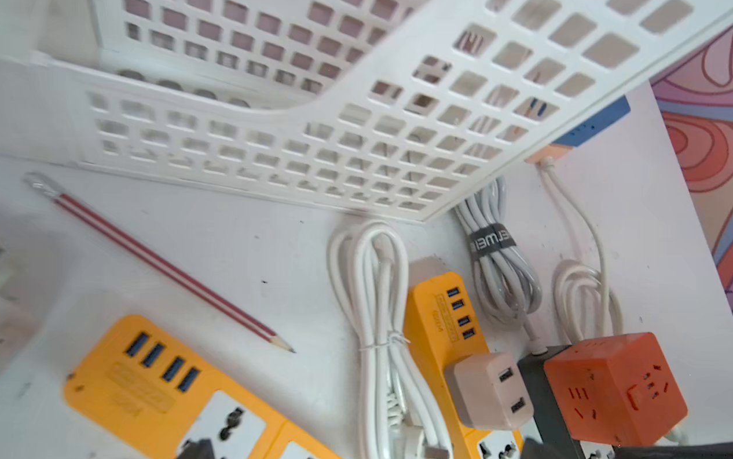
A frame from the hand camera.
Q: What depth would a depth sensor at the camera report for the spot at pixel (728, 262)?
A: 57.5 cm
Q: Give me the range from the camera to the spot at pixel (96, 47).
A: 25.9 cm
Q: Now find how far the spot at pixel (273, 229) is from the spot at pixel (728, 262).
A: 67.3 cm
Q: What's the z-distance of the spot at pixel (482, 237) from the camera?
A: 32.4 cm
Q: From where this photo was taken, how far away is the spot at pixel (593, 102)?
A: 19.8 cm
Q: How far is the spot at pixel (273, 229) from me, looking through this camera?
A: 28.1 cm
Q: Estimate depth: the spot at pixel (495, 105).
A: 20.4 cm
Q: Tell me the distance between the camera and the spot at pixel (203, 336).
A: 23.9 cm
